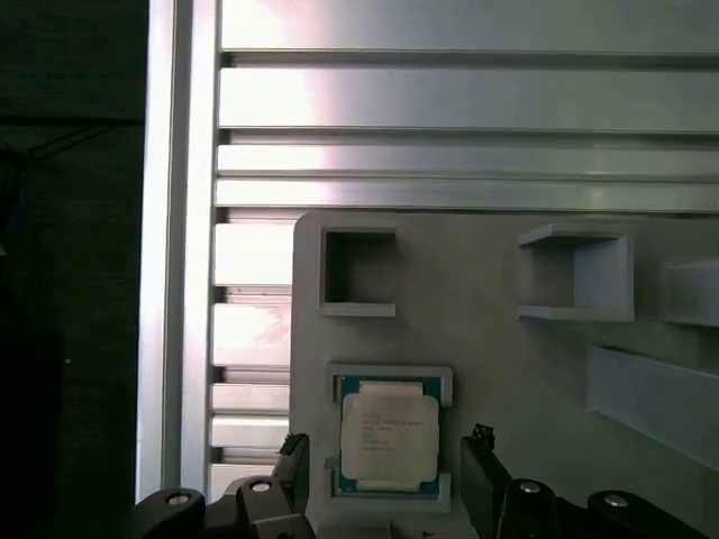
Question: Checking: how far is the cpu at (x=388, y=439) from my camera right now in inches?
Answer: 7.7 inches

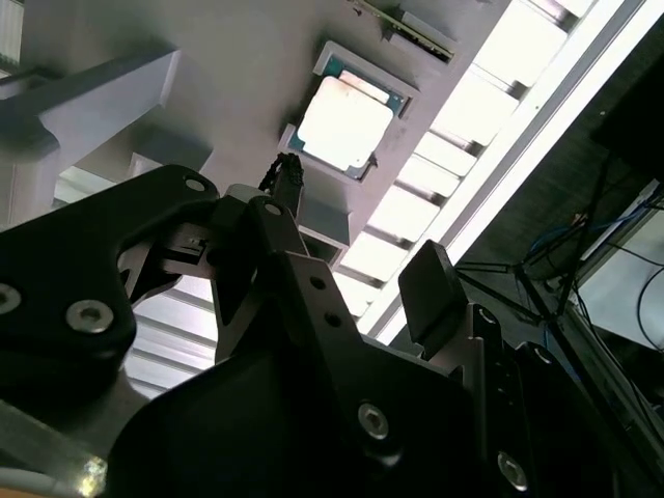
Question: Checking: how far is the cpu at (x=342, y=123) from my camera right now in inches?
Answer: 8.8 inches

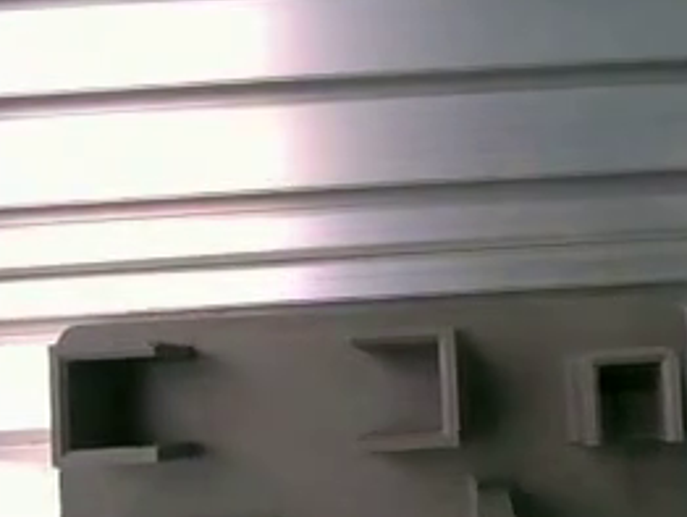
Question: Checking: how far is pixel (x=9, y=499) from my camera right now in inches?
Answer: 15.0 inches

